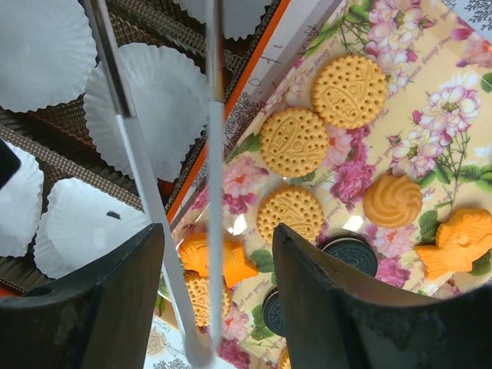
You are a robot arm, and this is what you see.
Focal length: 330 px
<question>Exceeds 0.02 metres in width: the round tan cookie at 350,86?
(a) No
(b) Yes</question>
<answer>b</answer>
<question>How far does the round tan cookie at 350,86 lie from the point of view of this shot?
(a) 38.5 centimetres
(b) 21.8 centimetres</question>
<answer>b</answer>
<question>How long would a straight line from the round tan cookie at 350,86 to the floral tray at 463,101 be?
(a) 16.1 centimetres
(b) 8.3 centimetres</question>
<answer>b</answer>
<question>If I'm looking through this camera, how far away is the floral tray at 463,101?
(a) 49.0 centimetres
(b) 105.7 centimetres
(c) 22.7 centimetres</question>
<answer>c</answer>
